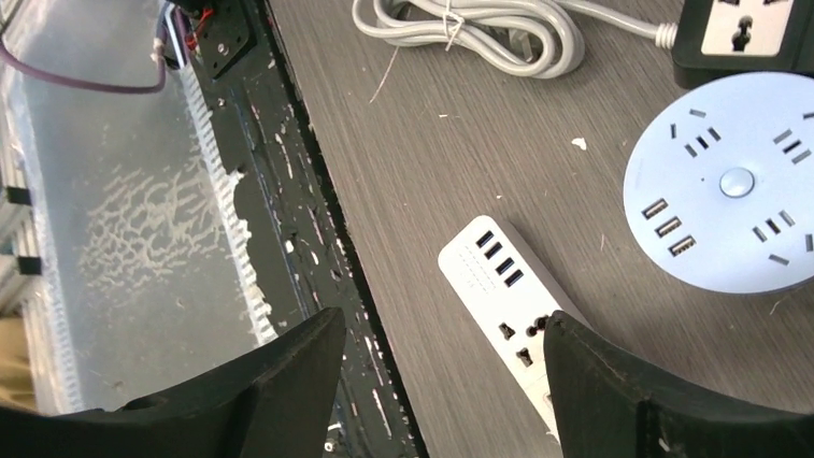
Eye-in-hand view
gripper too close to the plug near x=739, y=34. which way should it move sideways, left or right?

Left

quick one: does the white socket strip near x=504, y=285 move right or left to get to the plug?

Right

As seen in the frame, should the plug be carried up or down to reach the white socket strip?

Down

